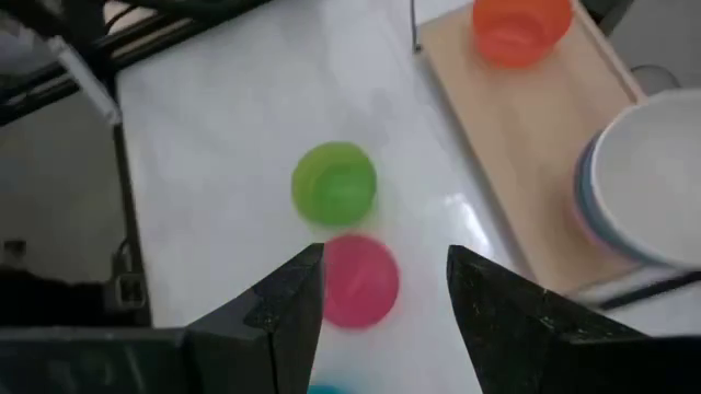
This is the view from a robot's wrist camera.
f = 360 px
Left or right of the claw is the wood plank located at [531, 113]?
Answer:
Right, I think.
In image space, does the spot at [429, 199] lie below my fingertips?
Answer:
No.
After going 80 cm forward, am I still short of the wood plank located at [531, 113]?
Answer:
no
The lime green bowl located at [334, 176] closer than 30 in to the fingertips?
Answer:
yes
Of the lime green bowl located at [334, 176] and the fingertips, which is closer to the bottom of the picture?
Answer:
The fingertips are nearer the bottom of the picture than the lime green bowl located at [334, 176].
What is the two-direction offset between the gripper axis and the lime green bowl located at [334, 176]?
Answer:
Go 3.7 cm to the left and 9.6 cm down.
